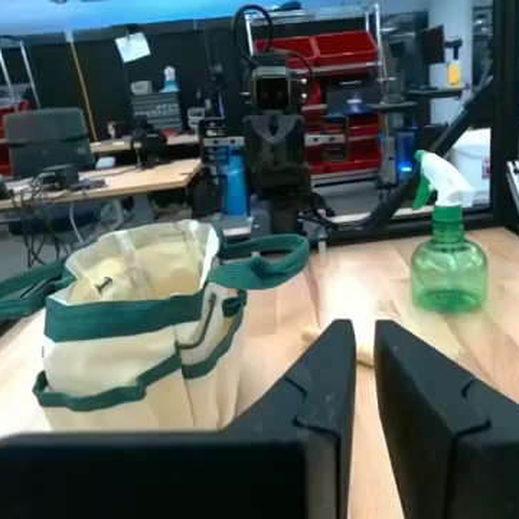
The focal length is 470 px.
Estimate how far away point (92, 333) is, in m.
0.251
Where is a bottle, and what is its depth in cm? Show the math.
Pixel: (450, 258)
Edges: (449, 163), (449, 312)
Span in pixels = 312 - 163 = 149 px
Real span ~ 16.1 cm
Depth = focal length * real span / span in pixels = 470 * 16.1 / 149 = 50.8 cm
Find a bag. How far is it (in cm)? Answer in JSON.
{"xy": [144, 303], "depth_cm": 26.0}
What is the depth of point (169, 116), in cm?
441.4
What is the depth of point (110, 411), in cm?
26.5
